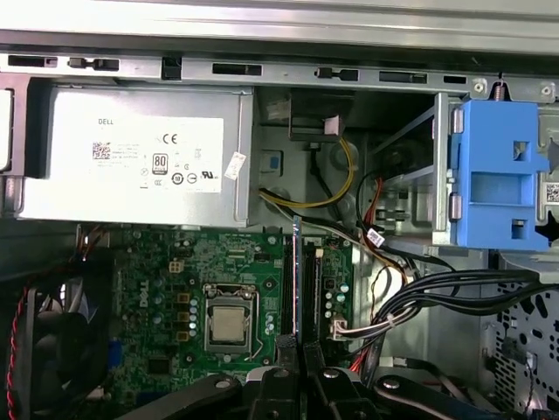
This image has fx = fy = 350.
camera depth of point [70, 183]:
8 in
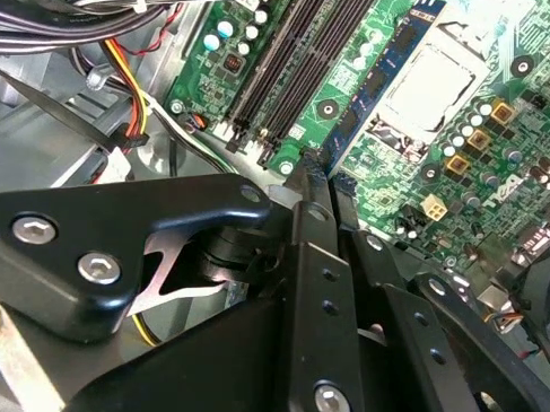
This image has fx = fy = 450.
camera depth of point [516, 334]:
10 in
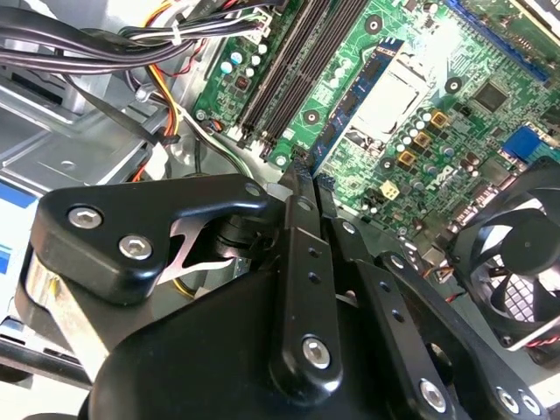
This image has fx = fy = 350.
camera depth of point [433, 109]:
10 in
